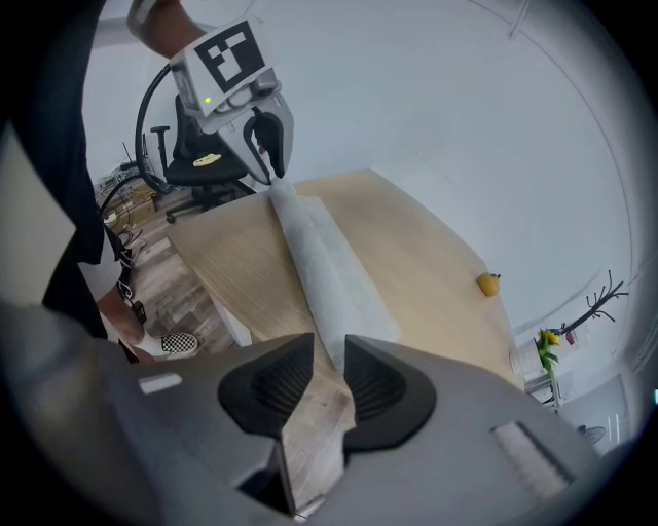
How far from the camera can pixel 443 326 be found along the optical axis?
23.7 cm

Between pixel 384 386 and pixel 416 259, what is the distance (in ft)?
1.126

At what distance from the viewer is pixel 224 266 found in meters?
0.151

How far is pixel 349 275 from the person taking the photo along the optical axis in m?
0.217

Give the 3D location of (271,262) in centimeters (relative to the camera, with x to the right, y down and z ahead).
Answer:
(-7.1, 0.3, 18.1)

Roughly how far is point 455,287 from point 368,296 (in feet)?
1.091

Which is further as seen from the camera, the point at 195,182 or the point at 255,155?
the point at 195,182

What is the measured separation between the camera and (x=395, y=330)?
0.189 metres

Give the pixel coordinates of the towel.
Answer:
[324, 271]

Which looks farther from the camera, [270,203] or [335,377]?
[270,203]

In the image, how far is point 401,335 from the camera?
187 mm

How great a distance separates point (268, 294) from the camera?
0.507ft

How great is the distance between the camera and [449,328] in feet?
0.787

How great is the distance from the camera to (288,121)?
6.40 inches

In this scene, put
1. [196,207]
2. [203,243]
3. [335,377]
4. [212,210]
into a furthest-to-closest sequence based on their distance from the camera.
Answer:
[196,207], [212,210], [203,243], [335,377]

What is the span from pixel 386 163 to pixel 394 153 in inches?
3.05

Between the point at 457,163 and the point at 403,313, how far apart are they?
0.941 metres

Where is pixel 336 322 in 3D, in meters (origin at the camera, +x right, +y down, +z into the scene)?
(0.006, 0.064, 0.152)
